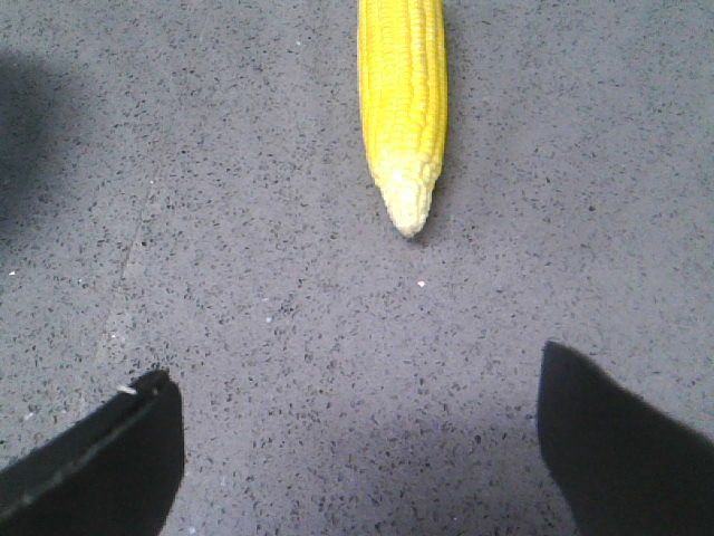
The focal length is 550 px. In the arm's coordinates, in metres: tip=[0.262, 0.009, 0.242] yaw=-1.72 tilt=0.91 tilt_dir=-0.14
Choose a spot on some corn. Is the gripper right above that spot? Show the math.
Corn: at (403, 49)
Going straight down, the gripper lands at: (373, 497)
Error right in the picture: about 0.023 m
Error up in the picture: about 0.208 m
Picture right, in the arm's axes = (cos(yaw), sin(yaw)) = (cos(-1.72), sin(-1.72)) = (-0.149, -0.989)
Picture up, in the arm's axes = (-sin(yaw), cos(yaw)) = (0.989, -0.149)
Move = error right * picture right + error up * picture up = 0.023 * (-0.149, -0.989) + 0.208 * (0.989, -0.149) = (0.202, -0.054) m
New position = tip + move = (0.262, 0.009) + (0.202, -0.054) = (0.464, -0.045) m
Distance to move = sqrt(0.202^2 + (-0.054)^2) = 0.209 m
Lined up (within 0.02 m)? 0.209 >= 0.02, so no
